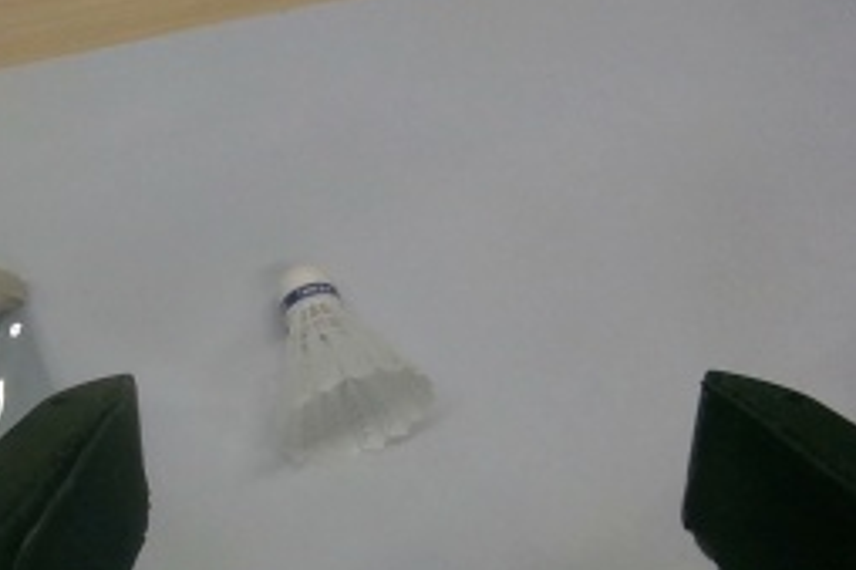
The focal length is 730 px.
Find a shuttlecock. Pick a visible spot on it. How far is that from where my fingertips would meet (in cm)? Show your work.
Where the fingertips would meet: at (410, 413), depth ~ 11.2 cm
Shuttlecock: at (338, 372), depth ~ 29.8 cm
Forward = object depth - fingertip depth = 29.8 - 11.2 = 18.6 cm
Right of the fingertips ~ -1.2 cm
Down from the fingertips ~ -0.5 cm
Total distance = sqrt(forward**2 + right**2 + down**2) = sqrt(18.6**2 + (-1.2)**2 + (-0.5)**2) = 18.6 cm
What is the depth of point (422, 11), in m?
0.40
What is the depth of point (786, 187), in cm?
41.5
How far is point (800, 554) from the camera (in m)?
0.08
